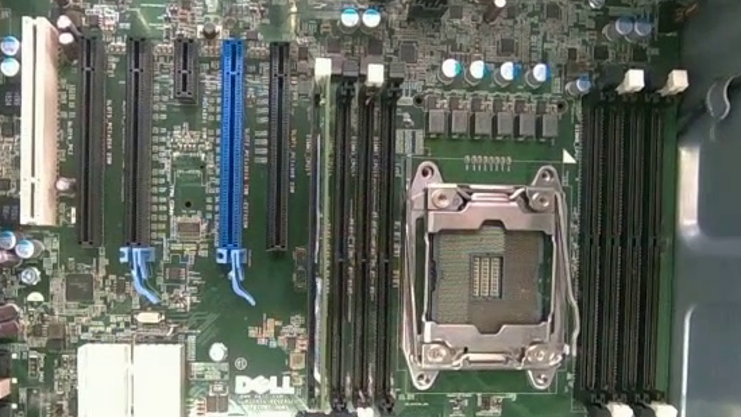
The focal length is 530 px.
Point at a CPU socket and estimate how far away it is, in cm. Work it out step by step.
Location: (487, 304)
Opposite edges: (490, 185), (490, 370)
Size in pixels = 370 − 185 = 185 px
Physical size ≈ 8.4 cm
Distance from the camera = focal length × physical size ÷ size in pixels = 530 × 8.4 ÷ 185 = 24.1 cm
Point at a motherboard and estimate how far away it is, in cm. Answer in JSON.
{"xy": [355, 176], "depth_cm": 23.9}
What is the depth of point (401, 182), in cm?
24.0
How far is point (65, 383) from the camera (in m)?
0.236
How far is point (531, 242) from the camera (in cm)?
24.2
